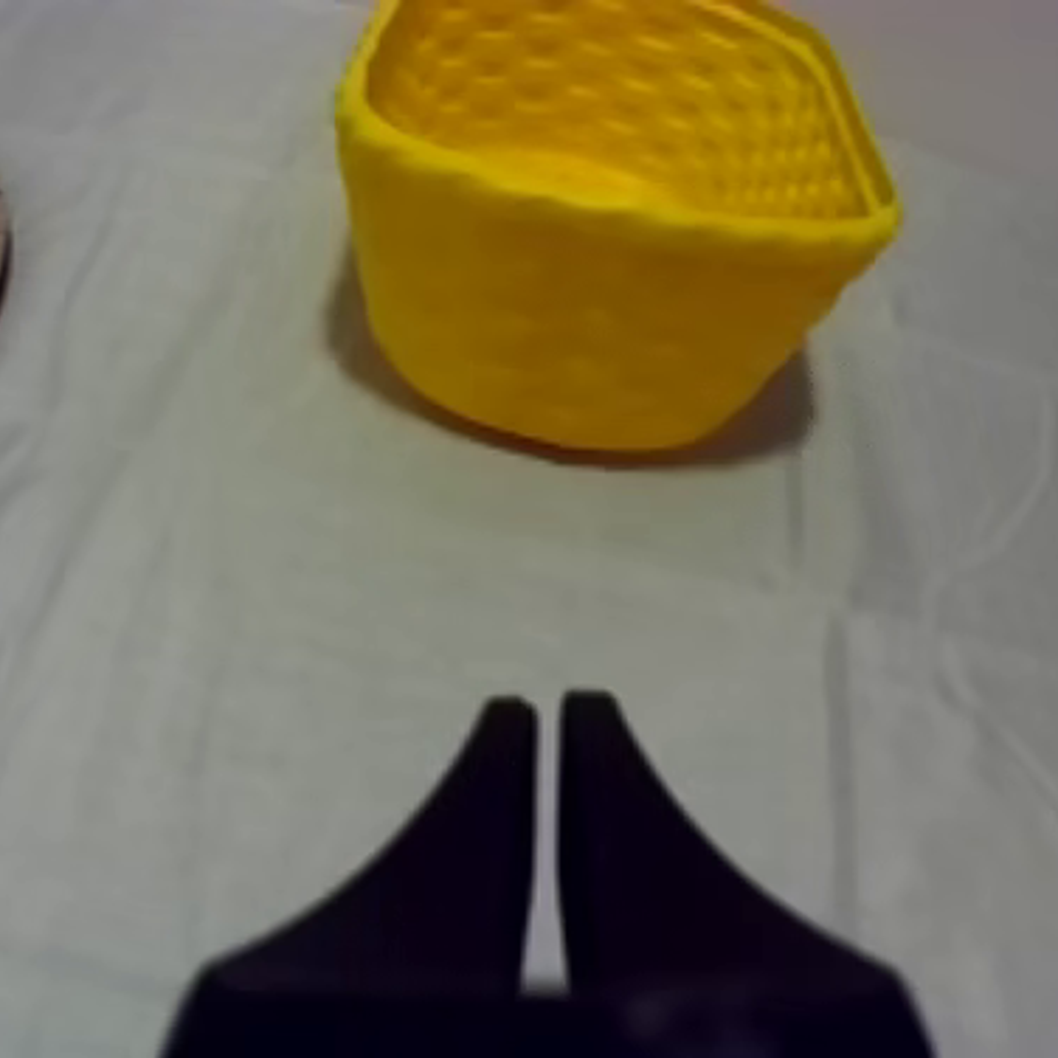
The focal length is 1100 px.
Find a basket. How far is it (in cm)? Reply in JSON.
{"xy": [603, 220], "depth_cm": 28.7}
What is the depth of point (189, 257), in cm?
40.0
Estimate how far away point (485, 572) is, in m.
0.33
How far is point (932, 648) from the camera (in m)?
0.36
